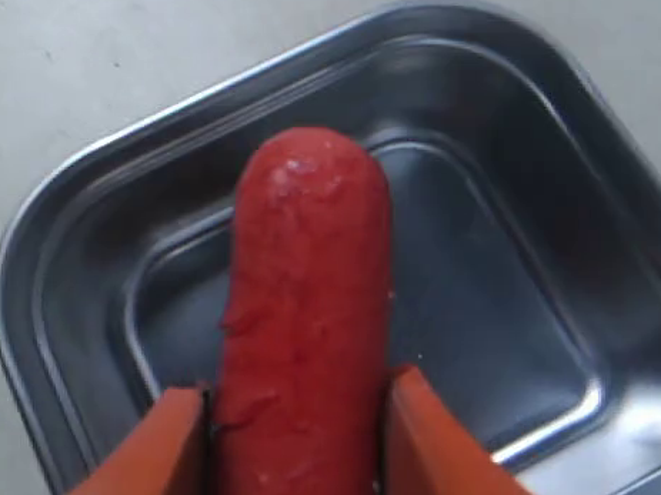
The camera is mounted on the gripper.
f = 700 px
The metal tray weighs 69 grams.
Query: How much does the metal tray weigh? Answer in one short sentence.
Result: The metal tray weighs 69 grams.
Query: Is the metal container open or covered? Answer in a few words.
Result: Open, with no lid
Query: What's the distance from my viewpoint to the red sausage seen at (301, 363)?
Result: 102 millimeters.
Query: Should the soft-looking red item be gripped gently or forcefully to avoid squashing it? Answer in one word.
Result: Gently
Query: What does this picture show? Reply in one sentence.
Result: A red sausage-shaped item is held between orange gripper fingers above a shiny metal tray on a pale surface.
